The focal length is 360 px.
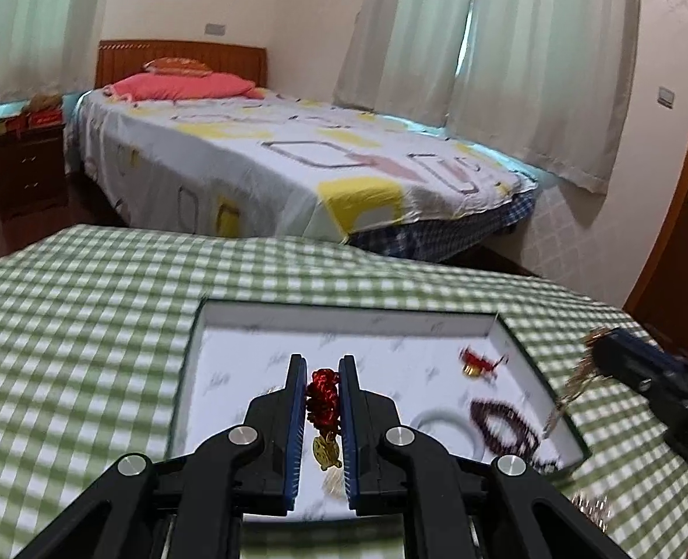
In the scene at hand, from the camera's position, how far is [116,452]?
19.7 centimetres

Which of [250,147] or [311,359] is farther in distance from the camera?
[250,147]

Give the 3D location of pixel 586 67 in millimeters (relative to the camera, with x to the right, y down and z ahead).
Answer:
(1108, -941, 1127)

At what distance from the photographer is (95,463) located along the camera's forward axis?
0.600 feet

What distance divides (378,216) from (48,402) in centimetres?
58.8

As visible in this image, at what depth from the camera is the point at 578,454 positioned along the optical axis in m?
0.242

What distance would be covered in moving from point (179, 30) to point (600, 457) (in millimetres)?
2856

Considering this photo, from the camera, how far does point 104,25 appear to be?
1429 millimetres

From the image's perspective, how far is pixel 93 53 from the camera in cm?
140.5

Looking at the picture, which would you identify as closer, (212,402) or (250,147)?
(212,402)

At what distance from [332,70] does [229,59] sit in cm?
81.8

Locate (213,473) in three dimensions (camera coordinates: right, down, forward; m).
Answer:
(-0.026, 0.040, 0.063)

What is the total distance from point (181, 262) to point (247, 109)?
1.241 meters

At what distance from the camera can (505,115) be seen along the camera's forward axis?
147.6 cm

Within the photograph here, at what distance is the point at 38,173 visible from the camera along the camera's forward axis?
1.332 metres

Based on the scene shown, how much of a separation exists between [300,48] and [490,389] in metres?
2.674

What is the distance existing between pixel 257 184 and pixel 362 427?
59.8 centimetres

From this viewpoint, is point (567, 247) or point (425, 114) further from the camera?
point (425, 114)

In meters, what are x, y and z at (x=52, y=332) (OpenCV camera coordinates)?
(-0.289, 0.053, 0.267)

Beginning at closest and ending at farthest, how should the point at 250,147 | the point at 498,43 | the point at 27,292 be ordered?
the point at 27,292
the point at 250,147
the point at 498,43

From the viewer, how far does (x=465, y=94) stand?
62.35 inches

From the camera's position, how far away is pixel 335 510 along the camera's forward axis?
8.04 inches

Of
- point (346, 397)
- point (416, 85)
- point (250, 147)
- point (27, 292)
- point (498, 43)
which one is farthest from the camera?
point (416, 85)
